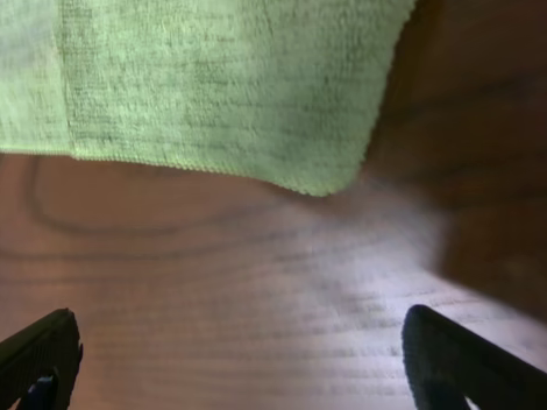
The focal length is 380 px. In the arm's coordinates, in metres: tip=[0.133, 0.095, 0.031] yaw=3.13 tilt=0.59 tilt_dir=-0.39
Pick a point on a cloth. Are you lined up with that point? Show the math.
Cloth: pixel (220, 82)
Where the gripper would land: (302, 275)
Offset right in the picture ~ -0.034 m
Offset up in the picture ~ 0.066 m
Picture right, in the arm's axes = (cos(yaw), sin(yaw)) = (cos(3.13), sin(3.13)) = (-1.000, 0.012)
Picture up, in the arm's axes = (-sin(yaw), cos(yaw)) = (-0.012, -1.000)
Move = offset right * picture right + offset up * picture up = -0.034 * (-1.000, 0.012) + 0.066 * (-0.012, -1.000) = (0.033, -0.066) m
Target = tip + move = (0.133, 0.095) + (0.033, -0.066) = (0.166, 0.029) m
Length of the move = sqrt(0.033**2 + (-0.066)**2) = 0.074 m
Lined up (within 0.02 m)? 0.074 >= 0.02, so no
